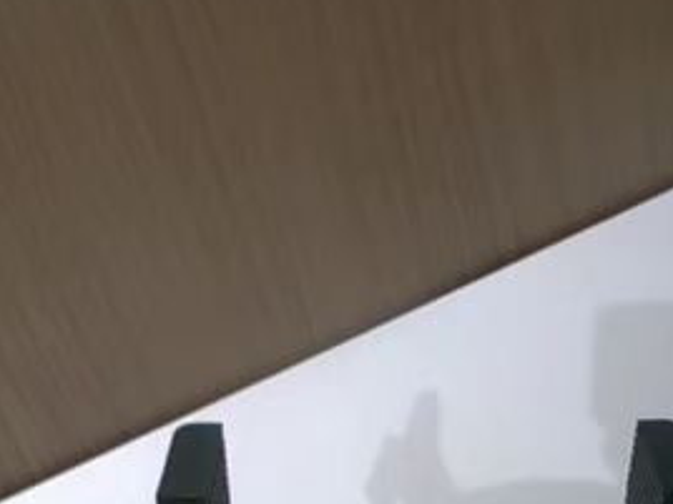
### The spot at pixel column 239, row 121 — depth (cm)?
Around 36.6 centimetres.

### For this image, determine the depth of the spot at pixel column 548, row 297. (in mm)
Looks like 413 millimetres.

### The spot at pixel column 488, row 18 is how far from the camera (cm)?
About 39.1 centimetres from the camera.

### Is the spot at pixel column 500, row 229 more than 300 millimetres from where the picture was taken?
Yes.

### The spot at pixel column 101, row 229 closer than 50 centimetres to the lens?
Yes.

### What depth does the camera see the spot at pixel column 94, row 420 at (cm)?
Around 39.2 centimetres.

